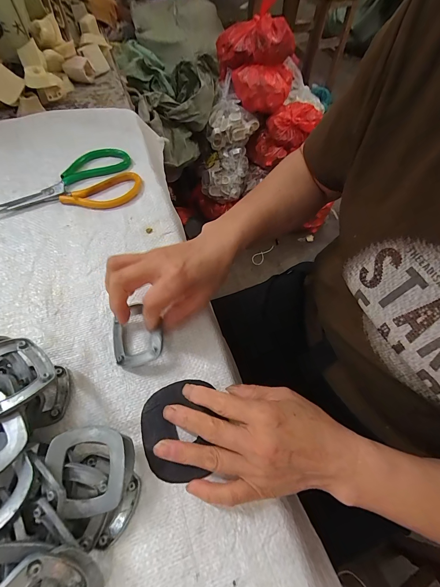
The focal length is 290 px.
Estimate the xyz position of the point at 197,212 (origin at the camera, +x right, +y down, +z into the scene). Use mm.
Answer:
(-103, -371, 1325)

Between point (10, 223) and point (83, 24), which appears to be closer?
point (10, 223)

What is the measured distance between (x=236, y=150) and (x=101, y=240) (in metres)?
0.96

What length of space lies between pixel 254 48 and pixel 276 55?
0.09 metres

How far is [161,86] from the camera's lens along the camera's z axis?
102.4cm

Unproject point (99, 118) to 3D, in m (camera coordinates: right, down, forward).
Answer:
(-0.196, -0.284, 0.467)

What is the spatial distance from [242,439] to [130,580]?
0.429 ft

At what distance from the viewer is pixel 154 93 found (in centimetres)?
97.9

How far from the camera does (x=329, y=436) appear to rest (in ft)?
0.76

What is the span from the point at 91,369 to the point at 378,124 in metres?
0.33

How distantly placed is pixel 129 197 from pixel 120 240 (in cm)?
7.3

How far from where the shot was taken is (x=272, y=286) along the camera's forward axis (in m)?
0.47

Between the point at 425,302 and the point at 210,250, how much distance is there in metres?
0.19

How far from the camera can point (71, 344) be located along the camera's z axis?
0.30m

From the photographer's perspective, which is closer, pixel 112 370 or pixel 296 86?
pixel 112 370

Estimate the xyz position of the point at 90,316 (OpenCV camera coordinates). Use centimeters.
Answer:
(-14.2, 2.5, 31.5)

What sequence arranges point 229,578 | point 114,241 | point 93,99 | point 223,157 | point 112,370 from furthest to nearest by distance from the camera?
point 223,157, point 93,99, point 114,241, point 112,370, point 229,578

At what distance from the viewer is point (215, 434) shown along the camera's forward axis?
0.745ft

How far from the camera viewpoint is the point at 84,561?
0.20 meters

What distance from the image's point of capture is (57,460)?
215 mm

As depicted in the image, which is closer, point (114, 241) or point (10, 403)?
point (10, 403)

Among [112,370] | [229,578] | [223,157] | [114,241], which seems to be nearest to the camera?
[229,578]

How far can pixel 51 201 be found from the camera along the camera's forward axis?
389 millimetres
